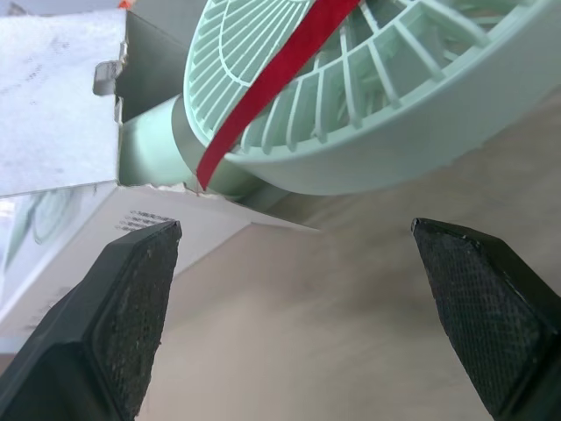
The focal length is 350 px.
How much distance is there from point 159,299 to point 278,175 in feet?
0.150

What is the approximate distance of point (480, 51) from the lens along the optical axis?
0.062 meters

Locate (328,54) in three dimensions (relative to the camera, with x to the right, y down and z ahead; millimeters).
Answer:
(12, -38, 85)

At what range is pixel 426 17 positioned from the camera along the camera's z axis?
2.85 inches

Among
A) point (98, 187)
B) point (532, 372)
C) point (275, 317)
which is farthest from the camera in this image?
point (275, 317)

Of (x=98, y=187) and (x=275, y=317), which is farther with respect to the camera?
(x=275, y=317)

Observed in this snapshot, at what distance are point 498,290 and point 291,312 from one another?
132 millimetres

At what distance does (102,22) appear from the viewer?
0.688ft

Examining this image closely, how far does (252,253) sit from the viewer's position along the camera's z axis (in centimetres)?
22.3

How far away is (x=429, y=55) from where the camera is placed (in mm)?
67

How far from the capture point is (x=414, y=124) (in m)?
0.071

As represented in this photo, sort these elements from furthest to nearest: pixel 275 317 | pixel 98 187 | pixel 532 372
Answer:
pixel 275 317, pixel 98 187, pixel 532 372

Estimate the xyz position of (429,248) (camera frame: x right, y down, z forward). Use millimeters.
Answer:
(41, 10, 95)

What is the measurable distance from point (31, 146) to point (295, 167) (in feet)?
0.451

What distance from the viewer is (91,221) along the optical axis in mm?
174

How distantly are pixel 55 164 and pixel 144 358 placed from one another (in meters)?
0.121

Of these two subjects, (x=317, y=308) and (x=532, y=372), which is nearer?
(x=532, y=372)

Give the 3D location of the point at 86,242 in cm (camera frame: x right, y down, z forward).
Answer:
(-10.7, 1.7, 19.0)

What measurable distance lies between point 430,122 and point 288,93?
36 millimetres

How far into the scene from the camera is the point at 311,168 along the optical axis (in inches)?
3.55

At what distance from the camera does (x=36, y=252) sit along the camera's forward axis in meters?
0.224

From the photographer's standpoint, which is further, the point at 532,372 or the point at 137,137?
the point at 137,137

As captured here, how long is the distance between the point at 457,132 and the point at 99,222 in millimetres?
167
